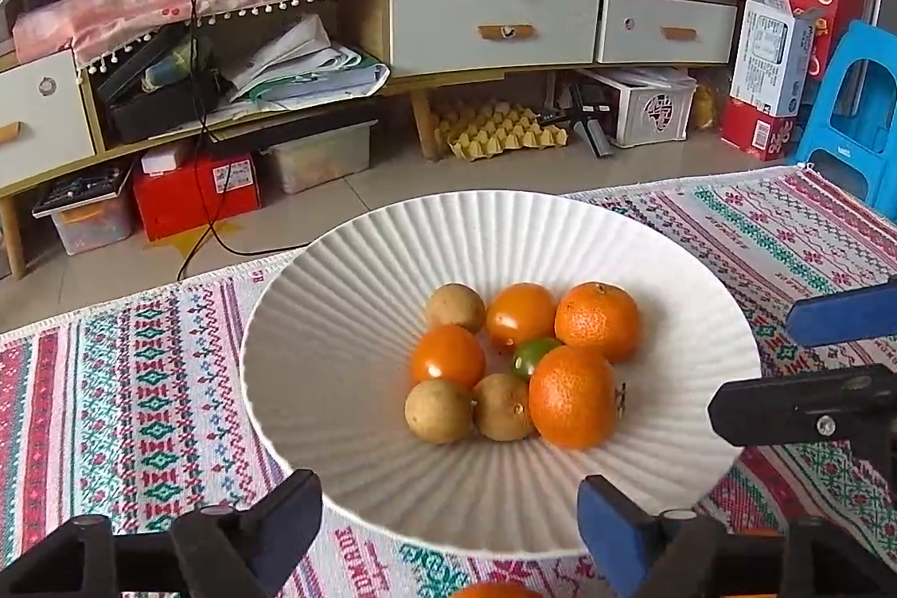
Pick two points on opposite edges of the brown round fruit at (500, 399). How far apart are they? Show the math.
Physical size ≈ 2.6 cm
Opposite edges: (497, 373), (506, 441)
Size in the image = √((506 − 497)² + (441 − 373)²) = 69 px
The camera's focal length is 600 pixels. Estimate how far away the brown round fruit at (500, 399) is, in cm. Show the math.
Depth = focal length × physical size ÷ size in the image = 600 × 2.6 ÷ 69 = 22.6 cm
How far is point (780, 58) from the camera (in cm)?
115.6
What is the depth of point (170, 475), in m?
0.226
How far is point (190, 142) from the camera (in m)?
0.953
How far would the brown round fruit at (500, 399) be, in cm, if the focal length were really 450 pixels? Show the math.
Depth = focal length × physical size ÷ size in the image = 450 × 2.6 ÷ 69 = 17.0 cm
